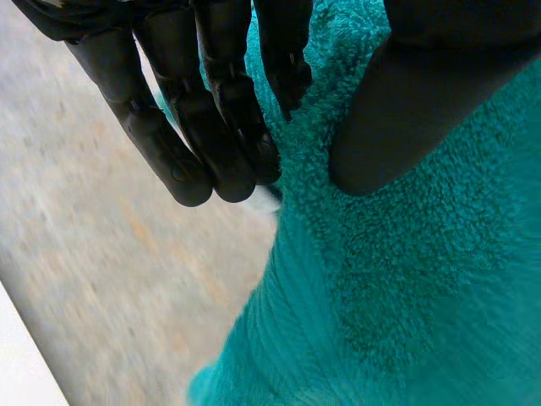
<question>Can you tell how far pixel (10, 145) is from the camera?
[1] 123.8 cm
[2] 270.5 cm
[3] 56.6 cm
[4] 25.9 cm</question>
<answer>3</answer>
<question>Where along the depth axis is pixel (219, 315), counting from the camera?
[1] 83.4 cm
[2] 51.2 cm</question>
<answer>2</answer>
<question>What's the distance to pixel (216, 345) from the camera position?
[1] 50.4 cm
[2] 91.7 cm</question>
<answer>1</answer>
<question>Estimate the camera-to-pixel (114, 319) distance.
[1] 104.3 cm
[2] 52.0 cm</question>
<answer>2</answer>
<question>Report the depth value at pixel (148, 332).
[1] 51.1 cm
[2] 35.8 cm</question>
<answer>1</answer>
